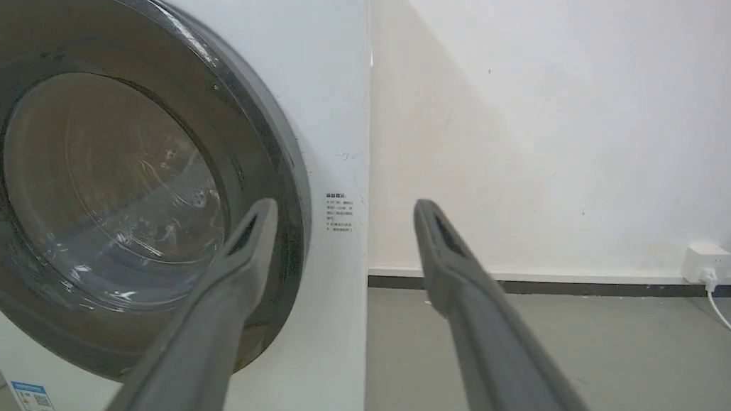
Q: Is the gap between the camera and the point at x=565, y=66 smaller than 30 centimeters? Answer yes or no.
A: No
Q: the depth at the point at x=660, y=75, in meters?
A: 0.809 meters
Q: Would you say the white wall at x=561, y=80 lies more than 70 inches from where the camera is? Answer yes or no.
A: No
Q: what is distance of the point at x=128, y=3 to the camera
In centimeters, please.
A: 26.8 centimeters
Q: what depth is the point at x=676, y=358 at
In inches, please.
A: 32.0 inches
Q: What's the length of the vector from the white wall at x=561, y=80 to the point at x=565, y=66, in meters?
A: 0.032 meters
